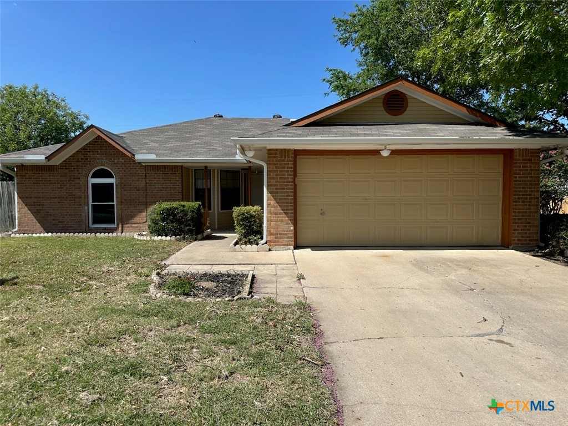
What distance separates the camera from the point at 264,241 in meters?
8.92

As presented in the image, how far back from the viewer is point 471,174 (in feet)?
29.7

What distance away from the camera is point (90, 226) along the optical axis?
12523mm

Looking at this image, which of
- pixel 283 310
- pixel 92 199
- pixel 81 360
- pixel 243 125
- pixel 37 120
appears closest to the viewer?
pixel 81 360

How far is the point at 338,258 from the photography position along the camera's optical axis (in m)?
7.72

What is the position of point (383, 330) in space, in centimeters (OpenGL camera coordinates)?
(114, -135, -392)

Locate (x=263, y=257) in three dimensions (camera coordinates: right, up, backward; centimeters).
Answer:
(-49, -103, -797)

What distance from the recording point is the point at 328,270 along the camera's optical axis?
6.63 metres

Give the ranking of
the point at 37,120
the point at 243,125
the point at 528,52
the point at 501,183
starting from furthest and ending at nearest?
the point at 37,120, the point at 243,125, the point at 501,183, the point at 528,52

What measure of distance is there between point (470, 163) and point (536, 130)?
6.57 feet

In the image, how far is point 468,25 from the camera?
8492 millimetres

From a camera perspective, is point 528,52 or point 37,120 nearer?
point 528,52

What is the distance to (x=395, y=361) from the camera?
3225 millimetres

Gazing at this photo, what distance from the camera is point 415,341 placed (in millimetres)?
3652

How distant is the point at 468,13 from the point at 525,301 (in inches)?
266

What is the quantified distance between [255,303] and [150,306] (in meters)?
1.40

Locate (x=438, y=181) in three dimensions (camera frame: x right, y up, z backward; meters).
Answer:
(4.10, 0.85, -9.07)

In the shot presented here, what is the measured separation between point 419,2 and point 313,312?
17.3m

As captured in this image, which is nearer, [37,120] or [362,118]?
[362,118]

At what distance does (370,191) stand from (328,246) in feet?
6.06

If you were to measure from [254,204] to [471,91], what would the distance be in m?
13.7

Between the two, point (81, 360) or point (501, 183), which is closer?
point (81, 360)

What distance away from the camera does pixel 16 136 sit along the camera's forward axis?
28.0m
